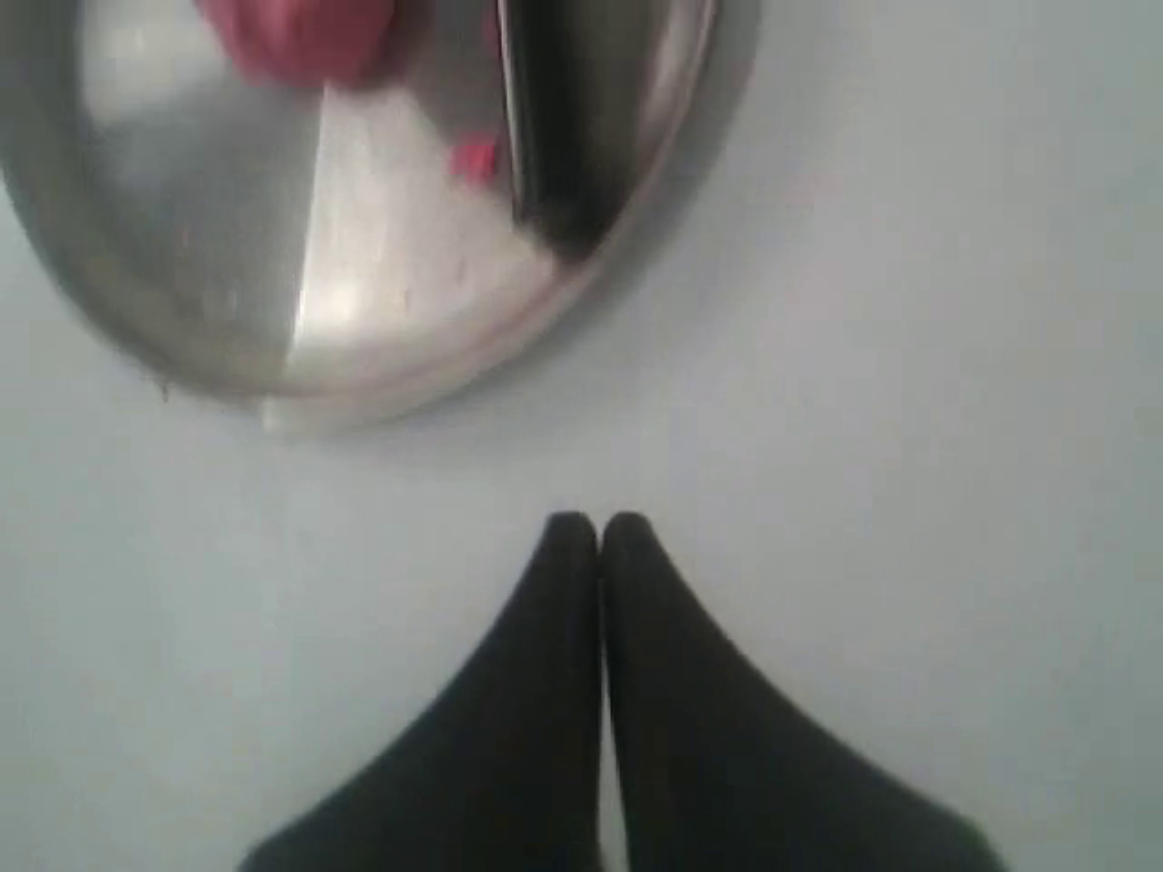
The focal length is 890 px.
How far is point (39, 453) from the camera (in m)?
0.334
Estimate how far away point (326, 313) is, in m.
0.303
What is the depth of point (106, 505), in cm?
32.4
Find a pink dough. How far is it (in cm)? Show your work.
Pixel: (288, 40)
Edge pixels: (222, 42), (382, 42)
Size in the image = 382 - 222 = 160 px
Real size ~ 5.0 cm
Distance = focal length * real size / size in the image = 890 * 5.0 / 160 = 27.8 cm
